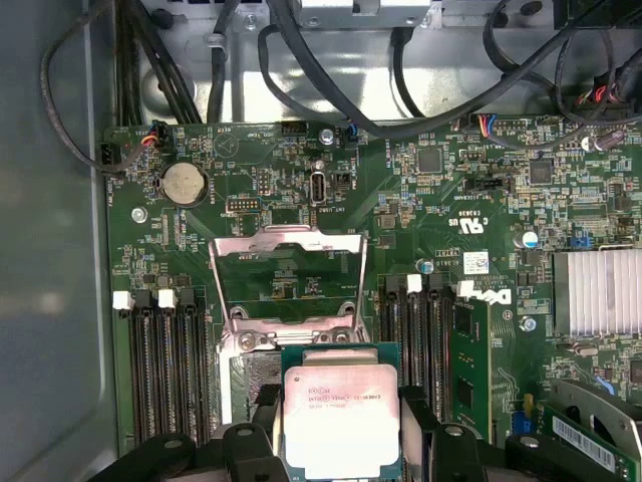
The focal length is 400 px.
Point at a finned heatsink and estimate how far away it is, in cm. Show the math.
Location: (598, 283)
Opposite edges: (597, 251), (597, 334)
Span in the image = 334 - 251 = 83 px
Actual span ~ 4.2 cm
Depth = focal length * actual span / span in the image = 400 * 4.2 / 83 = 20.2 cm
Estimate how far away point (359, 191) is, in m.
0.20
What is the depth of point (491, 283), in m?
0.20
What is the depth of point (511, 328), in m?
0.20
